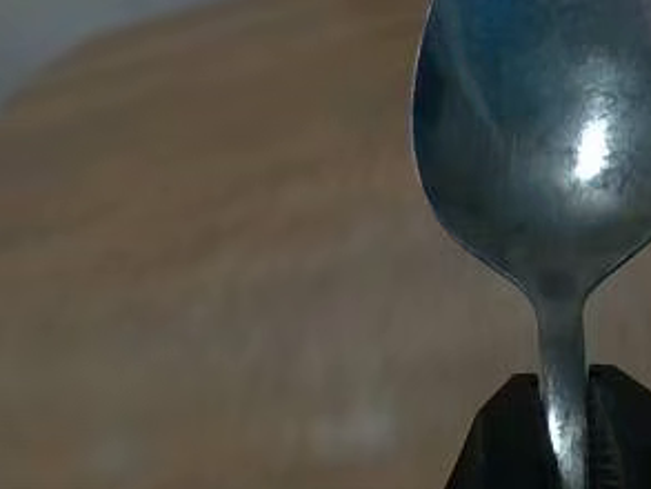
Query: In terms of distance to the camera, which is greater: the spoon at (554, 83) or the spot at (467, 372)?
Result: The spot at (467, 372).
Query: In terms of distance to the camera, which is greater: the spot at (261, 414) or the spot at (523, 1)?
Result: The spot at (261, 414).
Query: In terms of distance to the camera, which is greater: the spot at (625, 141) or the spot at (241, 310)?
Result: The spot at (241, 310).
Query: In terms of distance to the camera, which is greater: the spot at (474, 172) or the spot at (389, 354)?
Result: The spot at (389, 354).
